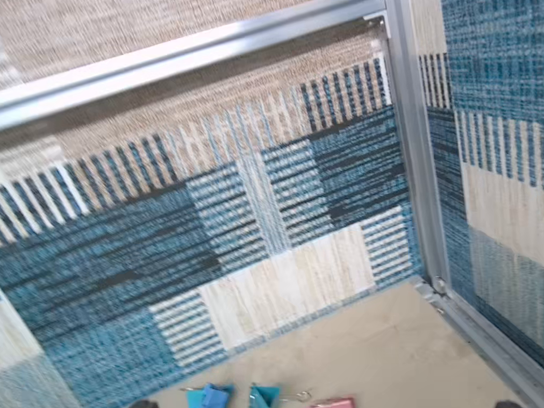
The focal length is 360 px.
What depth does the camera see the surface at (84, 314) at?
Options: 80.5 centimeters | 52.8 centimeters | 34.6 centimeters
-> 52.8 centimeters
Could you tell me how far apart the surface at (226, 36) and the surface at (366, 65) really are?
Options: 157.8 centimeters | 18.8 centimeters | 38.3 centimeters | 77.7 centimeters
-> 18.8 centimeters
please estimate depth for the surface at (226, 36)
Options: 41.6 centimeters | 58.8 centimeters
-> 41.6 centimeters
Tell me how far into the scene the surface at (308, 5) sits, measured from the camera.
Options: 19.0 centimeters | 41.6 centimeters
-> 41.6 centimeters
